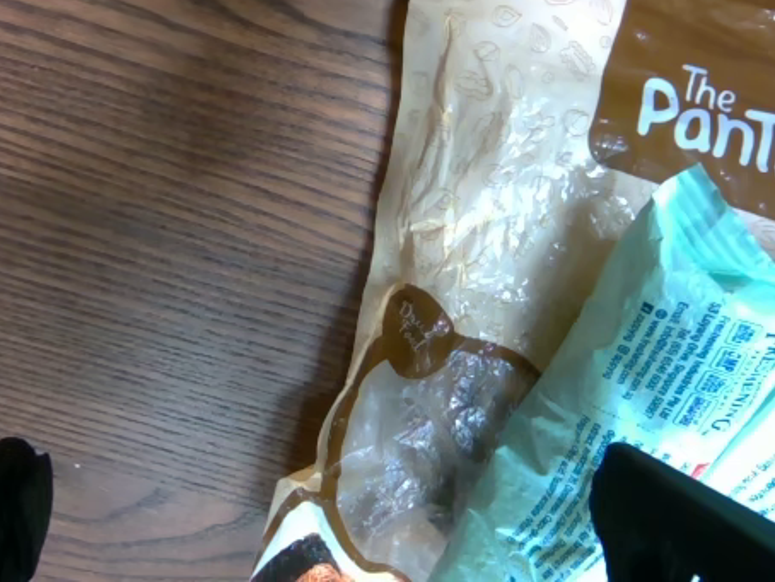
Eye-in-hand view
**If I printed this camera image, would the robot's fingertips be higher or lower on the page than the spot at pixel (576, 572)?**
higher

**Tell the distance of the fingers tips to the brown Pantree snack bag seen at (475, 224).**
about 0.065m

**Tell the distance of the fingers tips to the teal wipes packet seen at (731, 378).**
about 0.074m

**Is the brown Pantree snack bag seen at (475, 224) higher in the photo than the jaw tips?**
yes

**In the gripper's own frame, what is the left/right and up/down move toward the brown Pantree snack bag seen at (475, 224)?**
0.038m right, 0.029m up

